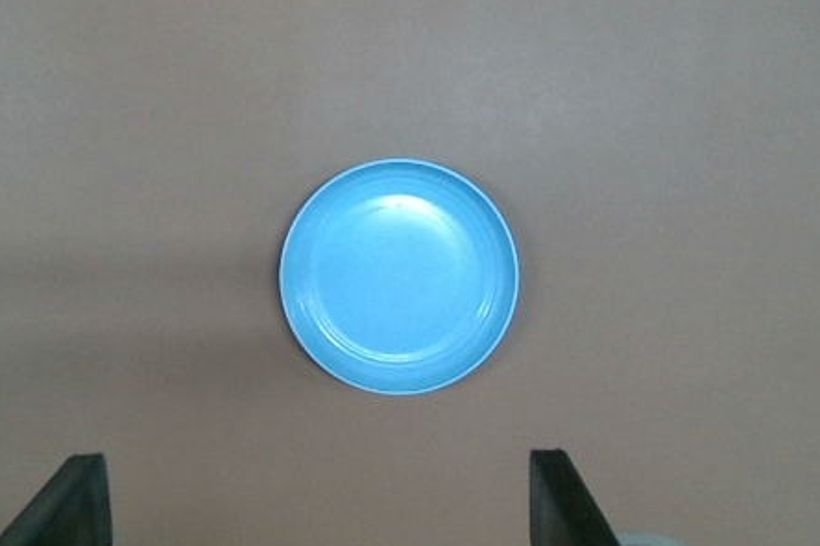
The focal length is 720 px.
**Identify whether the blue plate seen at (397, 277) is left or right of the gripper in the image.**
Right

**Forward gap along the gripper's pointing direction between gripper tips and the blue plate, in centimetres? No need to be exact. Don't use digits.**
Forty-four centimetres

